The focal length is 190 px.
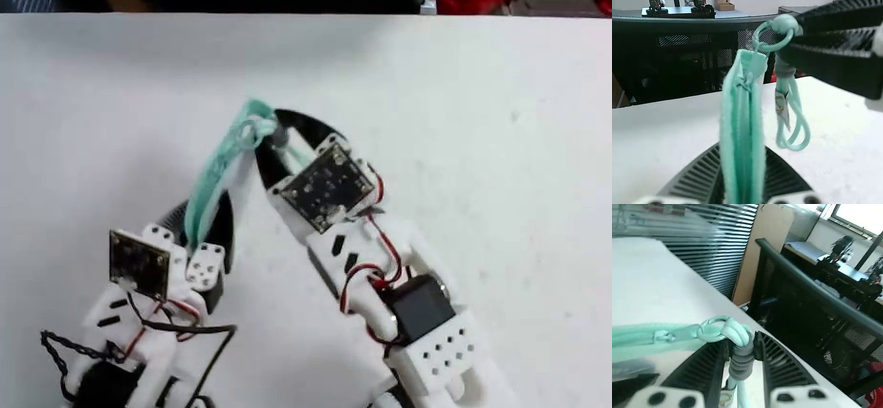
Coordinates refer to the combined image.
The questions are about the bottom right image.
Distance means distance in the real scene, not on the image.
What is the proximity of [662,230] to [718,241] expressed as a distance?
34.9 cm

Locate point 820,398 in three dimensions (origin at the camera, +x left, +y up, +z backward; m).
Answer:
(-0.028, -0.038, -0.079)

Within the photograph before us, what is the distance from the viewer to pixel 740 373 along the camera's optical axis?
13.4cm

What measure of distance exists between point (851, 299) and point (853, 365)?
98.3 cm

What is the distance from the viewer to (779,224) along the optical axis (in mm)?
1401

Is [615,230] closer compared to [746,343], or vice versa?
[746,343]

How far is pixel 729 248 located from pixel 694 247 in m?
0.270

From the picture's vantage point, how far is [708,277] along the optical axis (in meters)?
1.222

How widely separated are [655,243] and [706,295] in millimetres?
321

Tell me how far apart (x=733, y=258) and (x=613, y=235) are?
0.742m

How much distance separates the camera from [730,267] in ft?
4.412

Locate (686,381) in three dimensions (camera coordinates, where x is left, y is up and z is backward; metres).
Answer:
(0.029, -0.033, -0.085)

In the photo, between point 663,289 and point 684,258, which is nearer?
point 663,289

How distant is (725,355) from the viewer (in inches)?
4.33

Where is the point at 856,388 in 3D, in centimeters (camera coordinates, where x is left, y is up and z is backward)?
(-29.1, -22.8, -53.1)

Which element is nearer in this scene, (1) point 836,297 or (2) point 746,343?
(2) point 746,343

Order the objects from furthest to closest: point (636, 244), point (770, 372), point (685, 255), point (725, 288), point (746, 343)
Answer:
point (725, 288)
point (685, 255)
point (636, 244)
point (746, 343)
point (770, 372)

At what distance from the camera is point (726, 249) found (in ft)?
3.946

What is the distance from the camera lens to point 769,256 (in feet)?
1.606

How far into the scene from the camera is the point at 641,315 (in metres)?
0.408

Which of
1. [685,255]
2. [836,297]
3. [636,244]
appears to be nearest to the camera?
[836,297]

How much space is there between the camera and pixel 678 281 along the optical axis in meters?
0.558

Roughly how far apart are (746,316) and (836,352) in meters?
0.264
